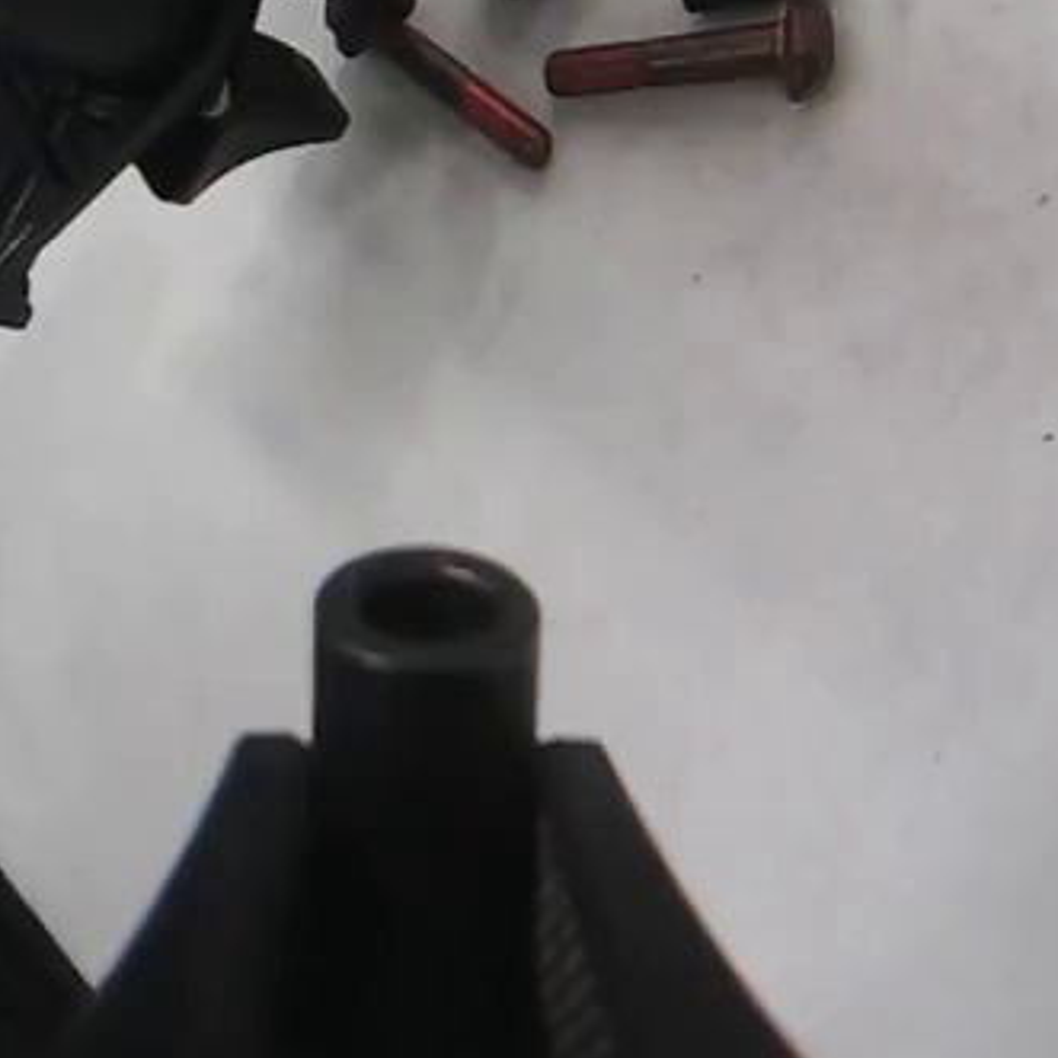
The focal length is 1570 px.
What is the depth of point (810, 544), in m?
0.312
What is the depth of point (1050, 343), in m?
0.296
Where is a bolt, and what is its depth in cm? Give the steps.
Pixel: (787, 46)
Edge pixels: (570, 49), (832, 49)
Size in pixels = 832 − 570 = 262 px
Real size ≈ 5.9 cm
Distance from the camera = focal length × real size / size in pixels = 1570 × 5.9 / 262 = 35.4 cm
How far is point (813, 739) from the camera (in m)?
0.305
